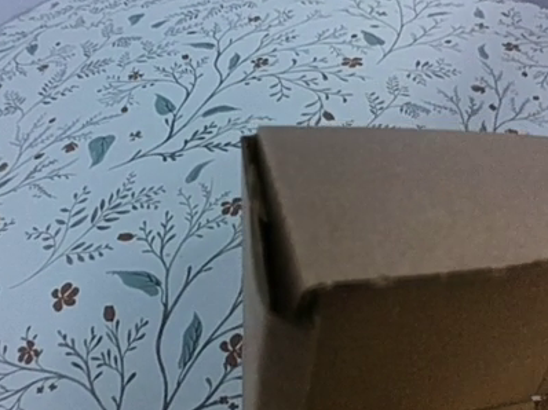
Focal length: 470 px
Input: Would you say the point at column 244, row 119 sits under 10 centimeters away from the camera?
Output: nope
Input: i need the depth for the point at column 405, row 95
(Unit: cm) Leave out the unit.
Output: 33.3
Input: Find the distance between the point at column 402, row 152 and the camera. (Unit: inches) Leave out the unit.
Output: 3.5
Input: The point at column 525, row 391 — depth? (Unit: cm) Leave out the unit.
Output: 15.2
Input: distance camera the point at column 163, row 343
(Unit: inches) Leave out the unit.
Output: 8.1
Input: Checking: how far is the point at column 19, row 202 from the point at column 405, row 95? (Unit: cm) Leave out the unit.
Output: 28.1
